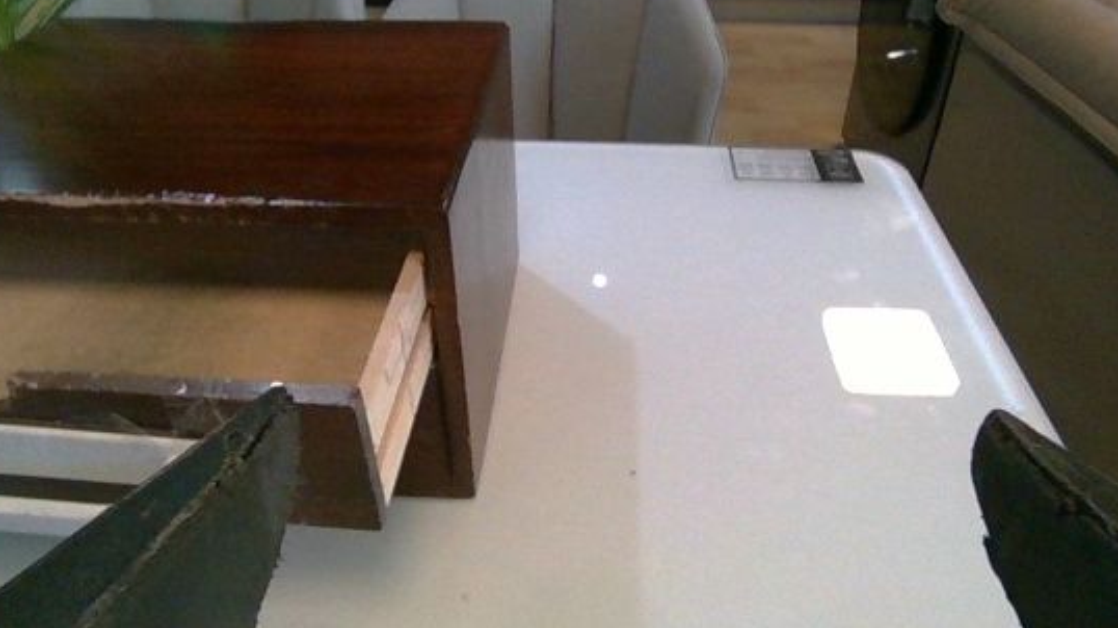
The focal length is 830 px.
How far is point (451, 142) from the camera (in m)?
0.435
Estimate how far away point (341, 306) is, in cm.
45.2
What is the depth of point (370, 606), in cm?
45.2
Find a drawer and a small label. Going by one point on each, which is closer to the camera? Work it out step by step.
Drawer: pixel (77, 348), depth ≈ 42.3 cm
Small label: pixel (751, 165), depth ≈ 87.8 cm
Compare the depths: 42.3 < 87.8
Answer: drawer
